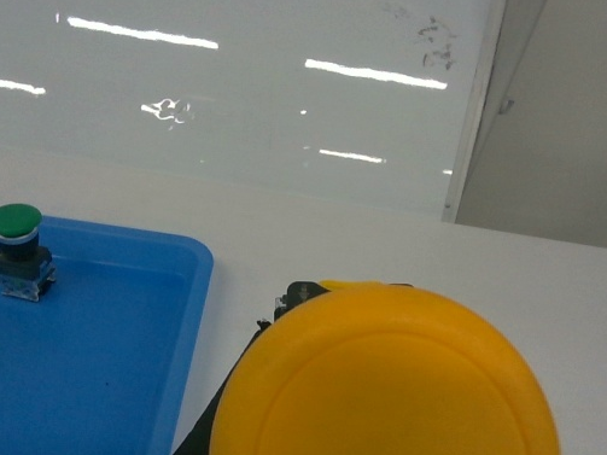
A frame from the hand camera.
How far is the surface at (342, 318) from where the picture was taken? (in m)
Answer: 0.064 m
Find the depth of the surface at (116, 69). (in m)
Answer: 0.580 m
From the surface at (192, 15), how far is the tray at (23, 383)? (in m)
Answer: 0.432 m
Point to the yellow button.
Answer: (385, 402)
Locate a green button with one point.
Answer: (21, 254)
